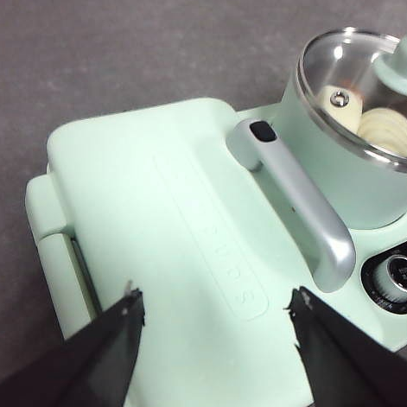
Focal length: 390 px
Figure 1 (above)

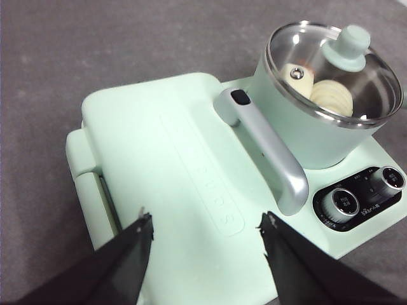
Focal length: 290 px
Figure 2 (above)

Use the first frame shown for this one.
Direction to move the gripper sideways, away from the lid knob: left.
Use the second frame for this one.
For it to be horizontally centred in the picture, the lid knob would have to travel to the left.
